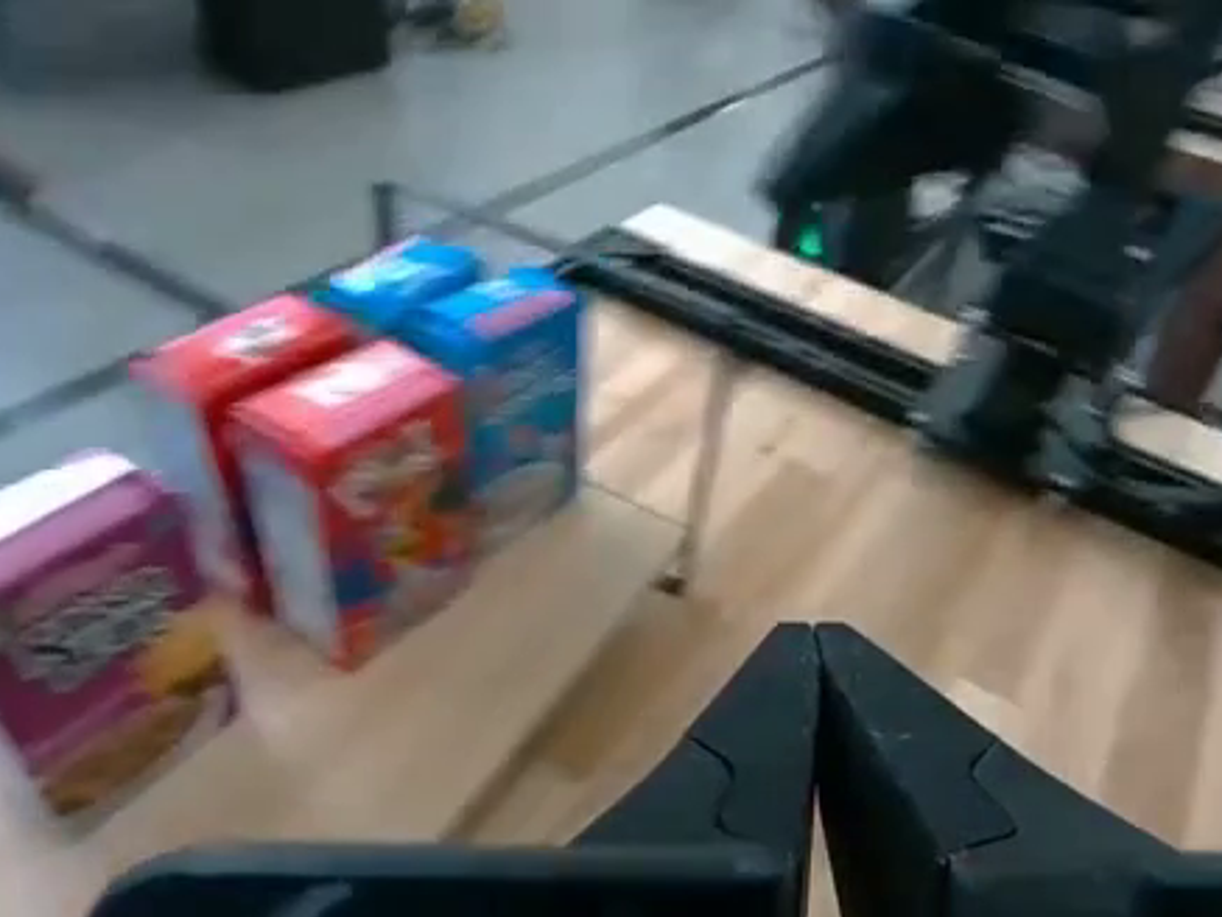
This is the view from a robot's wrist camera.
Question: Does the red box at (x=350, y=437) fit in 20 centimetres of space side to side?
Answer: Yes.

Question: From this vantage point, how far off is the red box at (x=350, y=437)?
Answer: 32.2 centimetres.

Question: how long is the thing, the red box at (x=350, y=437)
Answer: 11.8 centimetres.

Question: How much distance separates the camera from the blue box at (x=499, y=334)?
Answer: 38.0 centimetres.

